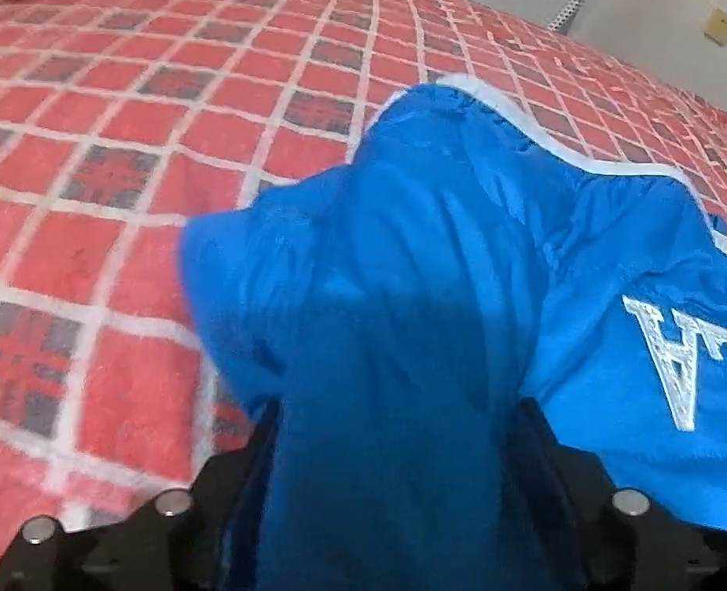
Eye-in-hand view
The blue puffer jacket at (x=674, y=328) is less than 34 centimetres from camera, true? yep
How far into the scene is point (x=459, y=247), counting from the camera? about 12.0 centimetres
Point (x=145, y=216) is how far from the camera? about 18.9 centimetres
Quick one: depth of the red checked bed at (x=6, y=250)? about 15.9 centimetres
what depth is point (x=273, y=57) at about 32.1 centimetres
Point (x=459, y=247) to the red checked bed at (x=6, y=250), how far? about 17.6 centimetres
